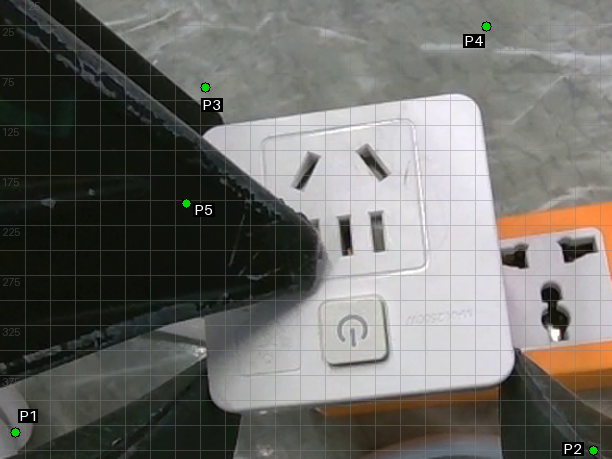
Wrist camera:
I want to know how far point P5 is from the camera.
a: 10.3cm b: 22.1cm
a
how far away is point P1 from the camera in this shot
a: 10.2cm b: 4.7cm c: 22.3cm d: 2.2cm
c
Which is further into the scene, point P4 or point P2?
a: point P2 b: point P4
b
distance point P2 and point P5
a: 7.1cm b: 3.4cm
a
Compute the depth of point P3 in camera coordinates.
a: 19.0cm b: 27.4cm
b
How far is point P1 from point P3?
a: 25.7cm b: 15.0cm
b
